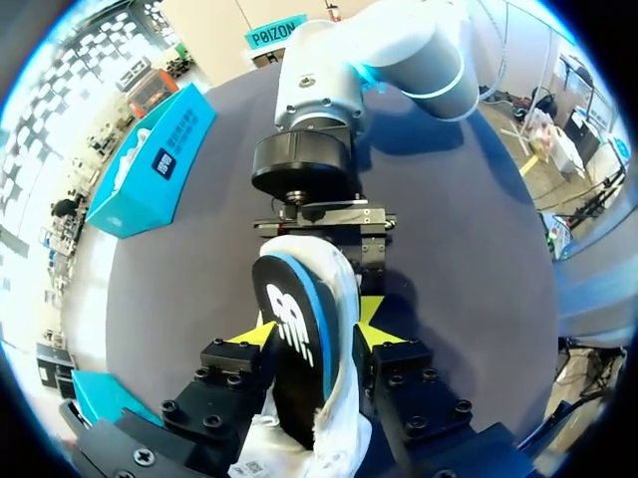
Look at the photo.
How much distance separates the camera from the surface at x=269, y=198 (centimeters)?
30.0

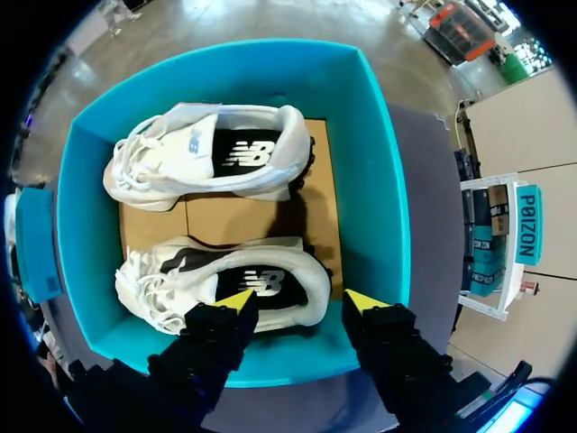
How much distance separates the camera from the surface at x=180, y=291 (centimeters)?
13.0

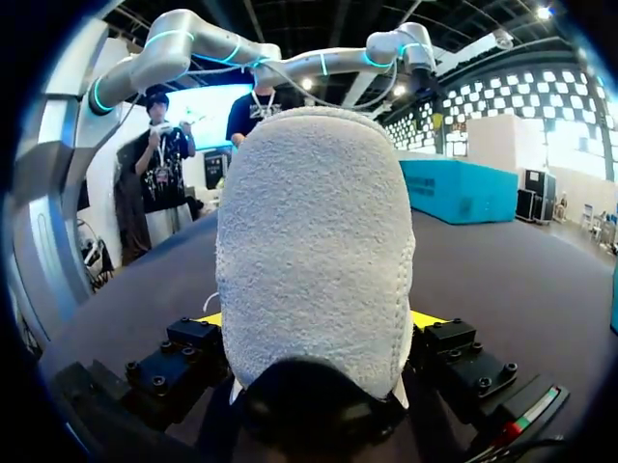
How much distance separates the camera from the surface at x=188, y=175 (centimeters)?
333.5

